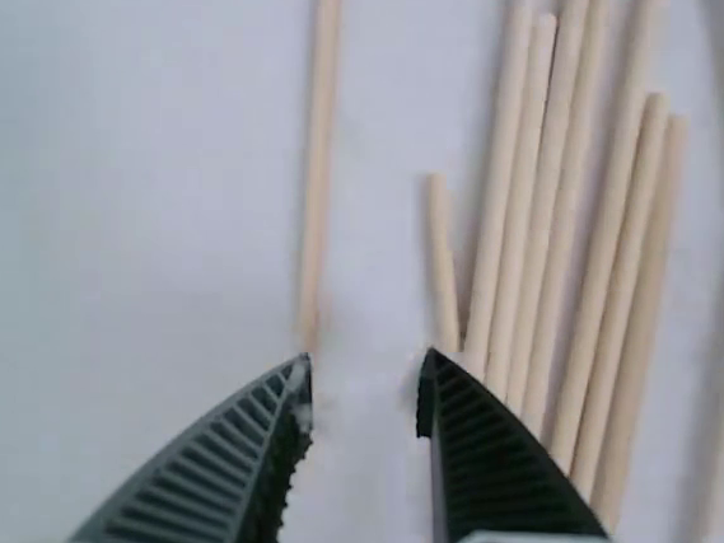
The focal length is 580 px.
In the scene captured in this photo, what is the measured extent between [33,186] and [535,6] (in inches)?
5.45

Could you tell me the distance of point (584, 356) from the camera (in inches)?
6.28

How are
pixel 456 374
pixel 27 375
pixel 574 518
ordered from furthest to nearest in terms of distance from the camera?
pixel 27 375 > pixel 456 374 > pixel 574 518

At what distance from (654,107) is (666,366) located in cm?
7.0

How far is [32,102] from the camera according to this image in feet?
0.491

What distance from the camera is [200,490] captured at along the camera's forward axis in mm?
91

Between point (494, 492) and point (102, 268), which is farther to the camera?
point (102, 268)

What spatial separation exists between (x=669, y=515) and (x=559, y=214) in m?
0.098

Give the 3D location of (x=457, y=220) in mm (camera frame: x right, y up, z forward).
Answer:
(25, 13, 154)

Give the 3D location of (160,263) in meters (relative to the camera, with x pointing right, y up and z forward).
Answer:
(-0.057, 0.002, 0.160)

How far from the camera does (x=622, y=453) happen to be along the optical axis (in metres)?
0.166

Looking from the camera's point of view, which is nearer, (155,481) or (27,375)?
(155,481)

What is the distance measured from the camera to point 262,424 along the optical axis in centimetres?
11.1

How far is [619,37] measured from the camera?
0.141m

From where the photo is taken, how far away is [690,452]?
0.556ft

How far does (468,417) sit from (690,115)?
95 millimetres

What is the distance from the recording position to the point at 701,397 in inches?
6.49

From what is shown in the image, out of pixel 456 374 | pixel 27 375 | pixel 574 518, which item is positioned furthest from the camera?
pixel 27 375

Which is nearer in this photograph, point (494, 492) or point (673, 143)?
point (494, 492)

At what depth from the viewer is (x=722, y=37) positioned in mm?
140

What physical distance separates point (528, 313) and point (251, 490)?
0.308 ft

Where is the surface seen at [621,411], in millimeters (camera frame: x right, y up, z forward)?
(71, -38, 163)
